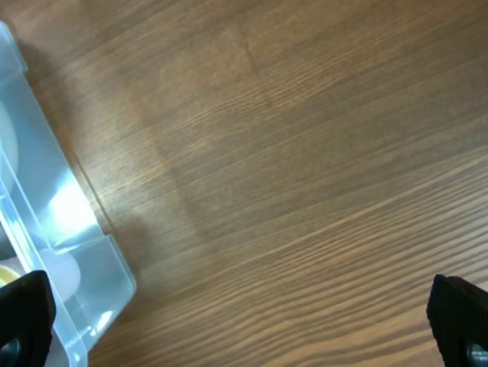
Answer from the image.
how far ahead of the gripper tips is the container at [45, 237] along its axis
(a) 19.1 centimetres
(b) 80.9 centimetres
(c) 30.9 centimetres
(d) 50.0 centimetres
a

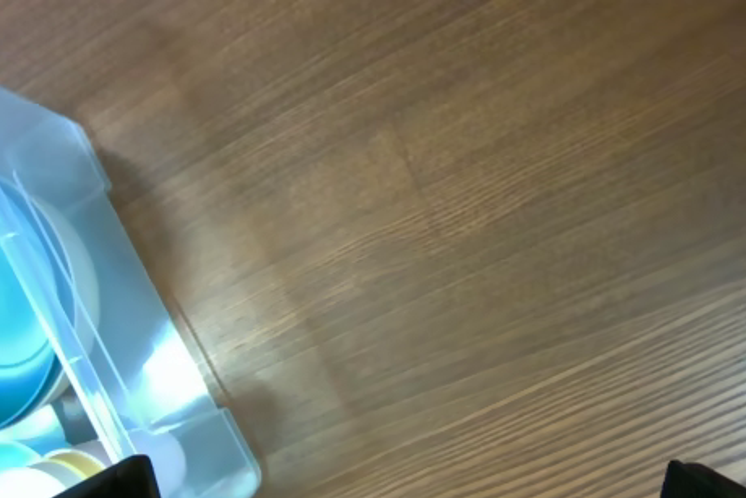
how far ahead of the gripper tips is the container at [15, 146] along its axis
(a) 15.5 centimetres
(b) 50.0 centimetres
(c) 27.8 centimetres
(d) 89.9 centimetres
c

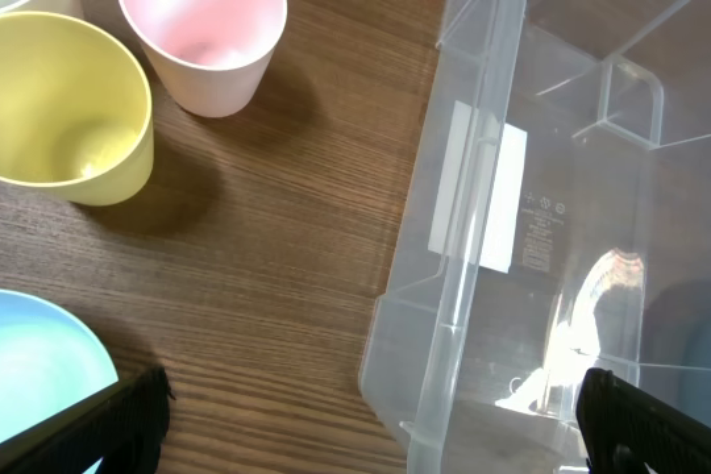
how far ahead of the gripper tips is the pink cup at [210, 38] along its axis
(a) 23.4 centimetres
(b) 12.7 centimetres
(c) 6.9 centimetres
a

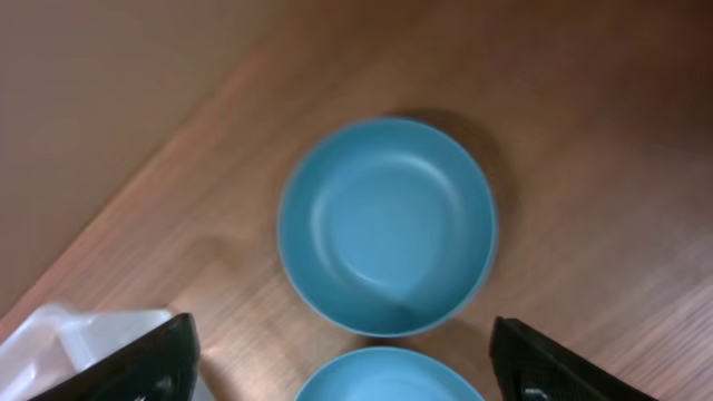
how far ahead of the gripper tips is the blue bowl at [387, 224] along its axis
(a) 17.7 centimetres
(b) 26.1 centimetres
b

